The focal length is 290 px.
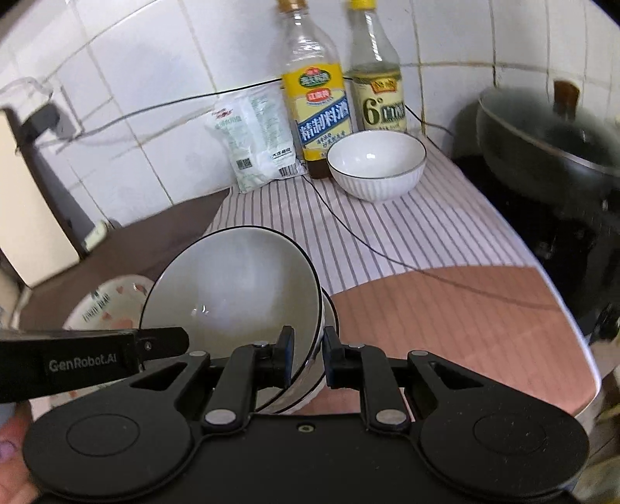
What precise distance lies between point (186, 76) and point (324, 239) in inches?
11.85

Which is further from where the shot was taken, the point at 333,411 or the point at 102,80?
the point at 102,80

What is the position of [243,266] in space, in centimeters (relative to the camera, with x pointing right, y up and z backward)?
(-3.9, 0.2, -18.7)

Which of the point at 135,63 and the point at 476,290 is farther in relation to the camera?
the point at 135,63

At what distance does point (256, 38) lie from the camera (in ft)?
0.943

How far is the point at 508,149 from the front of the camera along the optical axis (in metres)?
0.247

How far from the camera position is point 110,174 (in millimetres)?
400

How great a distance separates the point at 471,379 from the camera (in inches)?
2.76

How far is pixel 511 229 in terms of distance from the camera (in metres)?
0.269

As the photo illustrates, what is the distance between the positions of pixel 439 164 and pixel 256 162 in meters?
0.261

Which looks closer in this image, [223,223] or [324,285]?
[324,285]

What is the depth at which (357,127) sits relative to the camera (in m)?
0.370

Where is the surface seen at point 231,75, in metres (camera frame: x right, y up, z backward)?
(-0.100, 0.268, -0.325)

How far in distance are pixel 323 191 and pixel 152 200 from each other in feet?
1.006

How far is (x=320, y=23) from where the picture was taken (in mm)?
278

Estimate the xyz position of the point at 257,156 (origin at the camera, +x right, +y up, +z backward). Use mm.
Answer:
(-63, 158, -376)

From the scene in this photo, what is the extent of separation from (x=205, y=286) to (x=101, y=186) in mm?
407

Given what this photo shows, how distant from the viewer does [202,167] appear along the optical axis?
1.408ft

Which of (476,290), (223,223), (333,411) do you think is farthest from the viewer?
(223,223)

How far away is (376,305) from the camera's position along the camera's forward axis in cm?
25.8

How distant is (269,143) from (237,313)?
27.4cm

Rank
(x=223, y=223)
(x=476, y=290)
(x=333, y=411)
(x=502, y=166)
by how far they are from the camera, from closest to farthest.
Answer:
1. (x=333, y=411)
2. (x=476, y=290)
3. (x=502, y=166)
4. (x=223, y=223)

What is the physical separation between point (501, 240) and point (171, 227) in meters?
0.453
